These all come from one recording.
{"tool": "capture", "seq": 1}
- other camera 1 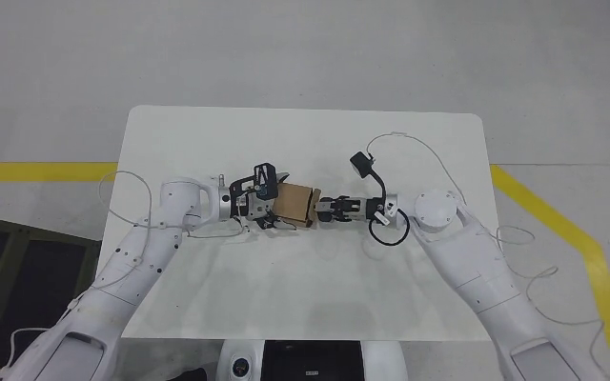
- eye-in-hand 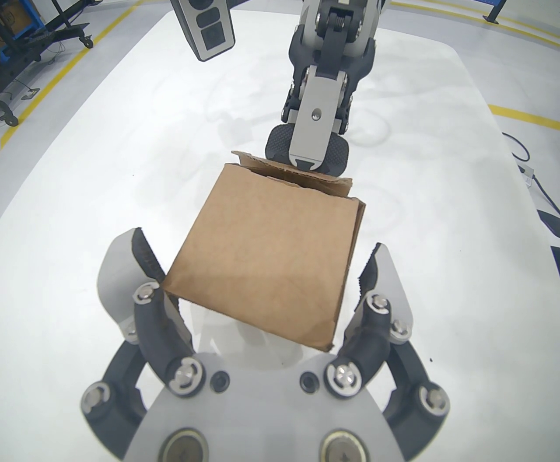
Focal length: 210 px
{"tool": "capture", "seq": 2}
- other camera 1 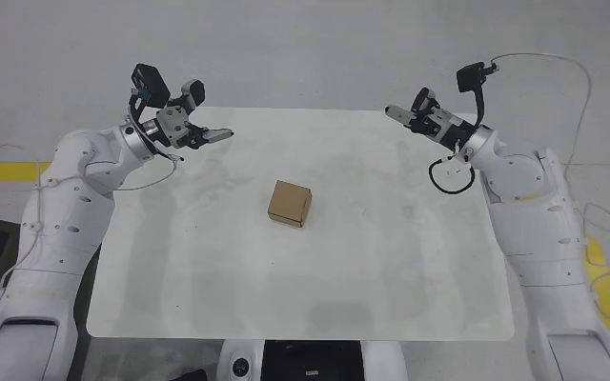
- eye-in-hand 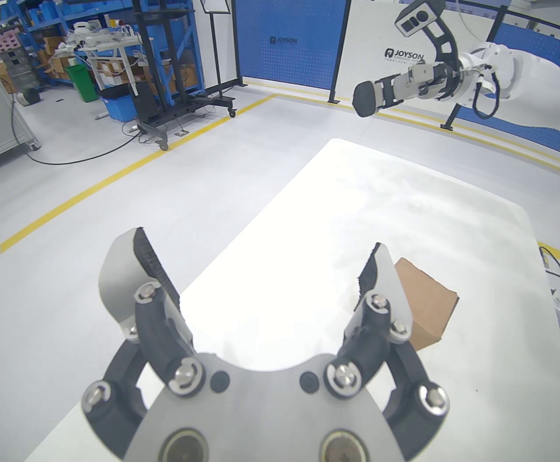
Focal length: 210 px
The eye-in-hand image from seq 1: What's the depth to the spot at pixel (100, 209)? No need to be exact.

205 mm

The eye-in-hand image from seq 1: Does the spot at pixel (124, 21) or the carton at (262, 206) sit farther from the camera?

The spot at pixel (124, 21)

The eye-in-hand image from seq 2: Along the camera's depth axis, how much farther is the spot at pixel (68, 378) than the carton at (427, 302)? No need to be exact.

472 mm

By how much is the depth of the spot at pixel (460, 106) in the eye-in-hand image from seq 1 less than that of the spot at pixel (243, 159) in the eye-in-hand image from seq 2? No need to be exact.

1511 mm

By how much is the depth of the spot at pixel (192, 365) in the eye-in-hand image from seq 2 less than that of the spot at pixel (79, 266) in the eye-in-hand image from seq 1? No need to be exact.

119 mm

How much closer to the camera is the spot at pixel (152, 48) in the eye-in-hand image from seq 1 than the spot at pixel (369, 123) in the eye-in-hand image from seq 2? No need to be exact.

2105 mm

